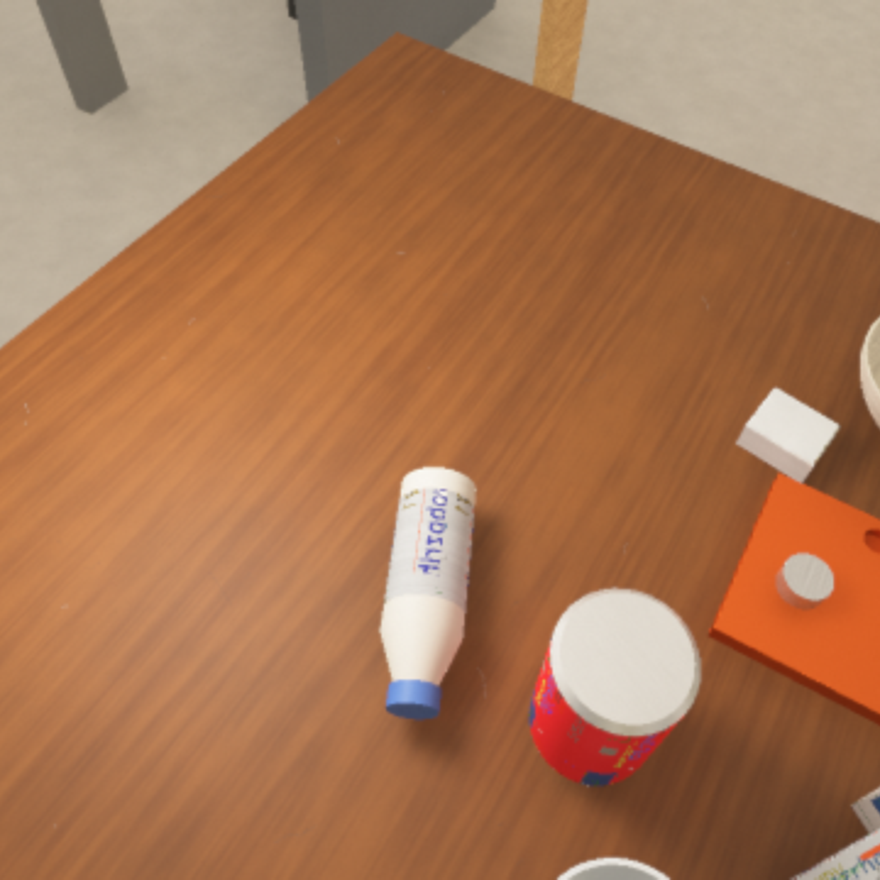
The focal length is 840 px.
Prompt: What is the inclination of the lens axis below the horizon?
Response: roughly 56 degrees

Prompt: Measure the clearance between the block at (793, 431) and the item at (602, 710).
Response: roughly 19.8 cm

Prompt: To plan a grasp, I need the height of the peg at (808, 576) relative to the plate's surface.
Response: roughly 1.5 cm

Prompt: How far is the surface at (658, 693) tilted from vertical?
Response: roughly 90 degrees

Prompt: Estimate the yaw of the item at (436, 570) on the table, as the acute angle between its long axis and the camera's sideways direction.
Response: roughly 84 degrees

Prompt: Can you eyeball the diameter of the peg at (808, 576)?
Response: roughly 3.2 cm

